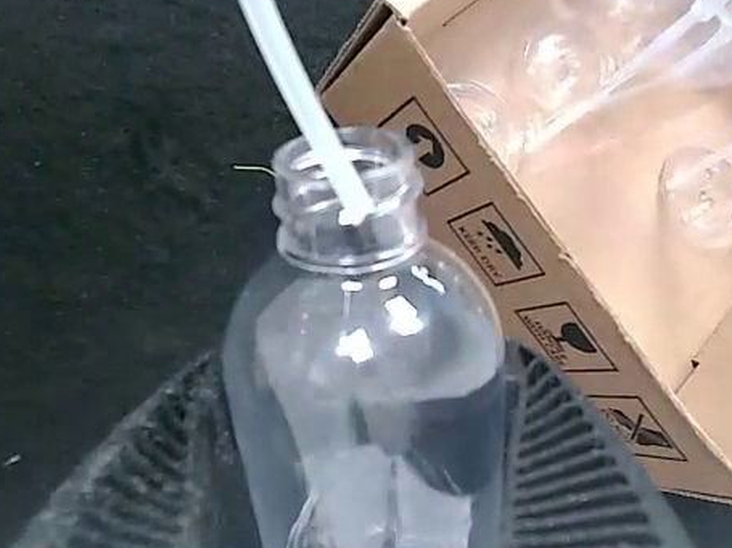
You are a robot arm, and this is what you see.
Prompt: Tell me how far into the scene the point at (473, 339) sits, measured from the camera. In centimetres, please.
Response: Approximately 11.4 centimetres

Prompt: Checking: how far is the point at (340, 476) from my camera right now, in centimetres?
Response: Approximately 11.2 centimetres

Prompt: Looking at this photo, what's the depth of the point at (234, 20), in centimetres?
Response: Approximately 21.1 centimetres

Prompt: Which one's nearer, the point at (694, 237) or the point at (16, 7)?
Response: The point at (16, 7)

Prompt: distance the point at (16, 7) and the point at (340, 476)
In centimetres, please.
Response: Approximately 15.2 centimetres

